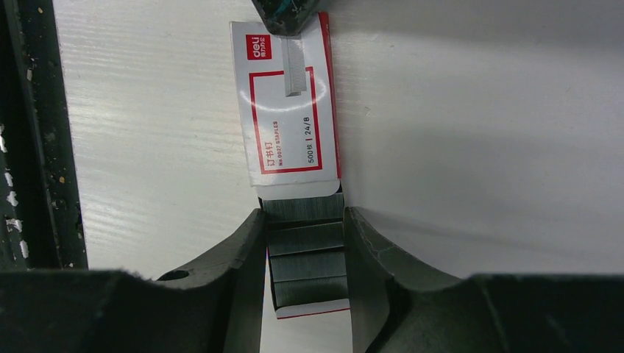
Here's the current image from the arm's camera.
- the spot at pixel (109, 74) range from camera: 6.0 inches.
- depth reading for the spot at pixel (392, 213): 5.8 inches.
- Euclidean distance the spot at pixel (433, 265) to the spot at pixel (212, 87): 5.2 inches.
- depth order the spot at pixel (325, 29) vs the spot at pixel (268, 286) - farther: The spot at pixel (268, 286).
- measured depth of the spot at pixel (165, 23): 5.5 inches.
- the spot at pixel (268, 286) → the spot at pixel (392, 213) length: 3.0 inches.
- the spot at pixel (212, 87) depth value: 5.7 inches.
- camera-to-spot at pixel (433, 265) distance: 6.0 inches.
